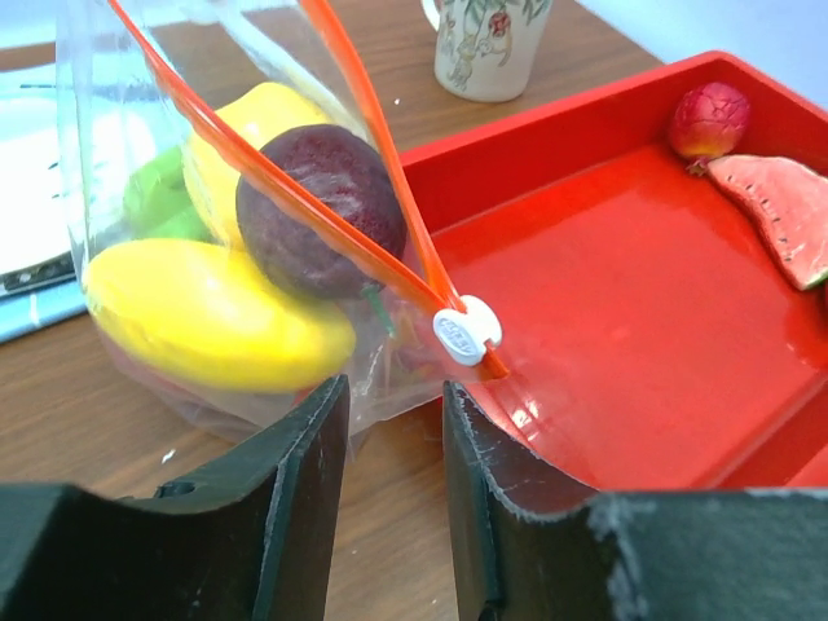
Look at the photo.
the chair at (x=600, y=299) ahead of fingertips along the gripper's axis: Chair not visible
